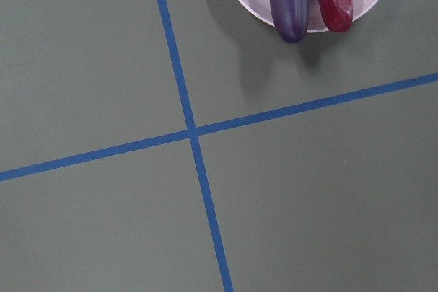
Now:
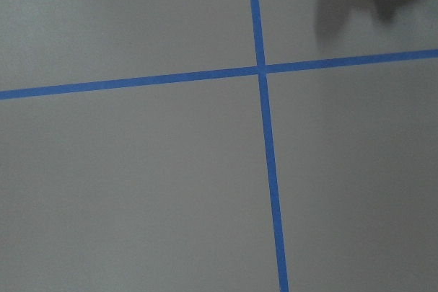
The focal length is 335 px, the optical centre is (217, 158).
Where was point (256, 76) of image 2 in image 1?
[187, 139]
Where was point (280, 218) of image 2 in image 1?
[230, 279]
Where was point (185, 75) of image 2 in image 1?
[115, 148]
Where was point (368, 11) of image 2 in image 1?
[292, 59]
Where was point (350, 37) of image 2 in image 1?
[277, 88]
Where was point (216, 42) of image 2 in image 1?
[142, 110]
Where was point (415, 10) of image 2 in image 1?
[340, 52]
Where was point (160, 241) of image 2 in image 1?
out of view
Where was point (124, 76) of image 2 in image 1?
[54, 156]
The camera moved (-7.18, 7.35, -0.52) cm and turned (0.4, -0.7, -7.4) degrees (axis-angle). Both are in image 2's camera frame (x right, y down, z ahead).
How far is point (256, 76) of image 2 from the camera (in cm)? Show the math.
In image 1: (187, 139)
Lens distortion: small
Without the rotation = (187, 139) rotated by (-0.4, 0.7, 7.4) degrees = (194, 138)
Shift in x = 194 − 256 = -62 px
Pixels from centre = 194 − 217 = -23 px
Depth = (focal length × move right − pixels from centre × move ahead) / shift = (335 × (-7.18) − (-23) × (-0.52)) / (-62) = (-2405.3 − 11.96) / (-62) = -2417.26 / (-62) = 39.0 cm
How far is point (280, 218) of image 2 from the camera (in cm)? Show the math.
In image 1: (230, 279)
Lens distortion: small
Without the rotation = (230, 279) rotated by (-0.4, 0.7, 7.4) degrees = (218, 283)
Shift in y = 283 − 218 = 65 px
Pixels from centre = 283 − 158 = 125 px
Depth = (focal length × move down − pixels from centre × move ahead) / shift = (335 × 7.35 − 125 × (-0.52)) / 65 = (2462.25 − (-65)) / 65 = 2527.25 / 65 = 38.9 cm
